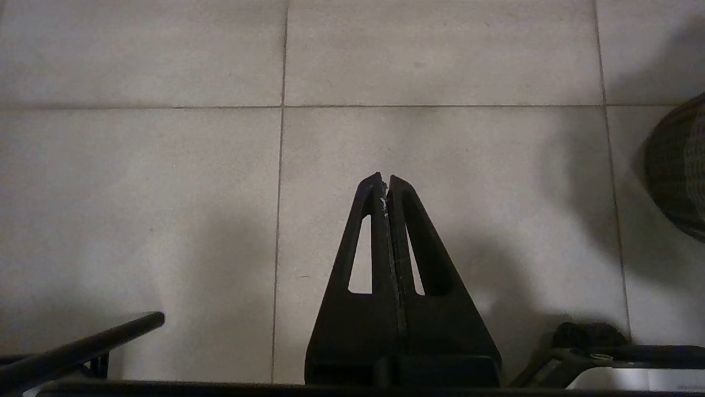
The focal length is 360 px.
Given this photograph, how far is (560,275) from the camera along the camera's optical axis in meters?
0.594

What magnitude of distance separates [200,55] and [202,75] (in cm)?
3.8

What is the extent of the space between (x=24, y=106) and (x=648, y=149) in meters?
1.116

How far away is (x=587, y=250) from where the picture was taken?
59.9cm

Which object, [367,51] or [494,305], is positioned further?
[367,51]

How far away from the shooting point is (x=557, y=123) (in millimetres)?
631

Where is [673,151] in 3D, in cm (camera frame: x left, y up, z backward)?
(-49.1, 7.3, -54.5)

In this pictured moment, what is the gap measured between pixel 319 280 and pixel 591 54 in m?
0.626

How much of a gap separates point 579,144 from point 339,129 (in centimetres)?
42.2

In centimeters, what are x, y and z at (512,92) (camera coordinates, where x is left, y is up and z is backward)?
(-28.6, 19.1, -64.1)

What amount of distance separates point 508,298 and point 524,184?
0.194 meters

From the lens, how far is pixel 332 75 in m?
0.656

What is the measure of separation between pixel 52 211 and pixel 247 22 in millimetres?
491

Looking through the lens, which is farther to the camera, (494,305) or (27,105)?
(27,105)

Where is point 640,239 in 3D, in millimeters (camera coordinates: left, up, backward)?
(-485, -68, -597)

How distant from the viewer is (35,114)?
0.661 meters

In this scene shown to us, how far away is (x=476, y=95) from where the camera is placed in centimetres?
64.3

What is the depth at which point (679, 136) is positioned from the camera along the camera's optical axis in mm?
539

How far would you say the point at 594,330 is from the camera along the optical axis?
20.02 inches

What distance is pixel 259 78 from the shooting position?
65.8 cm
